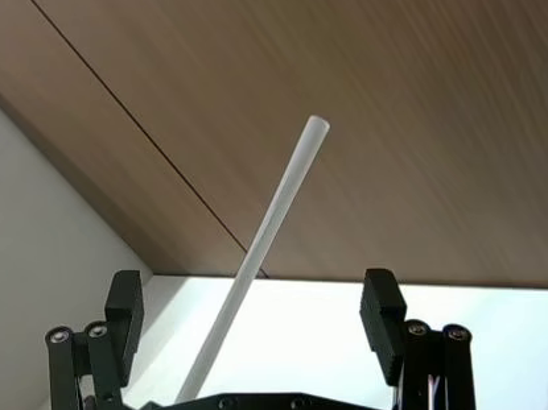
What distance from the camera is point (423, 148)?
1.285ft

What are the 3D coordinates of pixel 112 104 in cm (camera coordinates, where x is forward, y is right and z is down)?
(61.5, -19.6, -12.2)

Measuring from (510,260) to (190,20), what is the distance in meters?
0.32

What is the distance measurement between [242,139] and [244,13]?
0.13 m

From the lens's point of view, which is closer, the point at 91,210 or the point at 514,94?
the point at 514,94

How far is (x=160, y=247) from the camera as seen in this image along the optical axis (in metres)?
0.86

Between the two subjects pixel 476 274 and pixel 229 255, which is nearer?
pixel 476 274

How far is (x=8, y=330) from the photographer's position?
88.0 cm

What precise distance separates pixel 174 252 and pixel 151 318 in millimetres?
128

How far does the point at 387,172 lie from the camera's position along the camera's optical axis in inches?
16.78

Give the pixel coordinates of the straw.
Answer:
(276, 197)

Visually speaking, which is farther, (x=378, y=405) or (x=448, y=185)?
(x=378, y=405)

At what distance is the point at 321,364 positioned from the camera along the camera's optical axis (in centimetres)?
51.9

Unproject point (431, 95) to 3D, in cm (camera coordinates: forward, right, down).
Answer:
(35.7, 10.3, -7.2)

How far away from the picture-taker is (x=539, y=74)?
1.024ft

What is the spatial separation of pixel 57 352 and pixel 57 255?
0.87 metres

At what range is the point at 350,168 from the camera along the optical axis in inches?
17.51

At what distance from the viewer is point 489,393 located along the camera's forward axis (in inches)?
15.41
